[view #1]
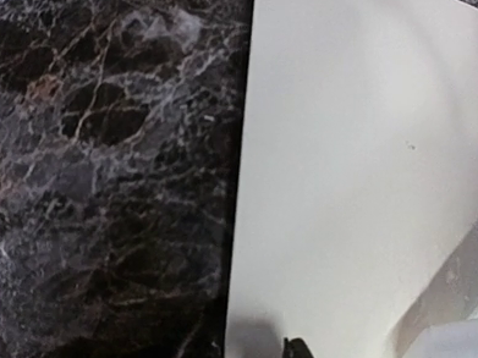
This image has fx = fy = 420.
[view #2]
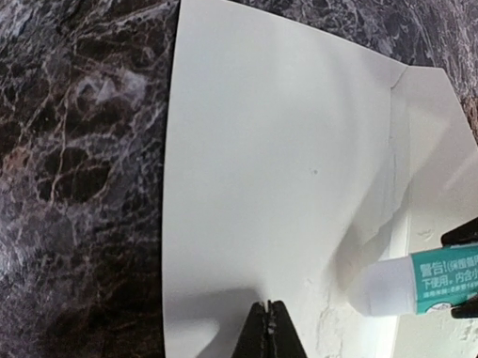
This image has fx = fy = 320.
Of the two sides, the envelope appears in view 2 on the right.
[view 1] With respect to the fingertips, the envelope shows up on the right side of the frame.
